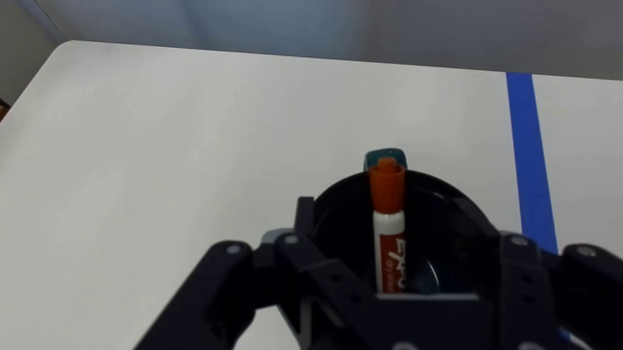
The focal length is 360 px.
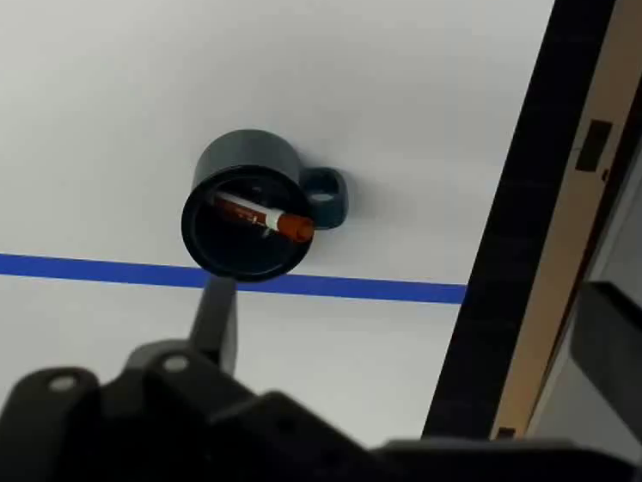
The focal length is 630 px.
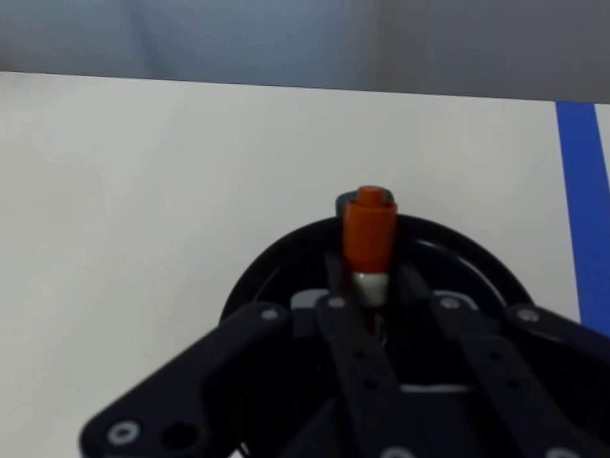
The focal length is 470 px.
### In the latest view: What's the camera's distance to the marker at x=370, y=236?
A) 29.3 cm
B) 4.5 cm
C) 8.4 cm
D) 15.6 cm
D

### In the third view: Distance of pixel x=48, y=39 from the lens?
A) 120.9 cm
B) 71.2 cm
A

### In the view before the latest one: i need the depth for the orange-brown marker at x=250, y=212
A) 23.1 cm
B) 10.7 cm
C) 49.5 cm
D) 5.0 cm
C

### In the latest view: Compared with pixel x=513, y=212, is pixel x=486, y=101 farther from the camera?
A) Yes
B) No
A

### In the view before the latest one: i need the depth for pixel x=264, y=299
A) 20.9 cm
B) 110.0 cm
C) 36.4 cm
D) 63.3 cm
D

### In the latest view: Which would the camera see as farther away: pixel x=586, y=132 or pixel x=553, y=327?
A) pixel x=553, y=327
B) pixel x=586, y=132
B

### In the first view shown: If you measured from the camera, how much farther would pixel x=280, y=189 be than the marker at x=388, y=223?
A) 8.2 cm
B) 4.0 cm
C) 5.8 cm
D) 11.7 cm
D

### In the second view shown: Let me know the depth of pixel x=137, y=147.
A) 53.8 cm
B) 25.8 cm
A

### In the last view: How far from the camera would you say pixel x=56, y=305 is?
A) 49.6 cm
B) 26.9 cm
B

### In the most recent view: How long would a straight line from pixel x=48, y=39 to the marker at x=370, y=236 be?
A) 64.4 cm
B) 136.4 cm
B

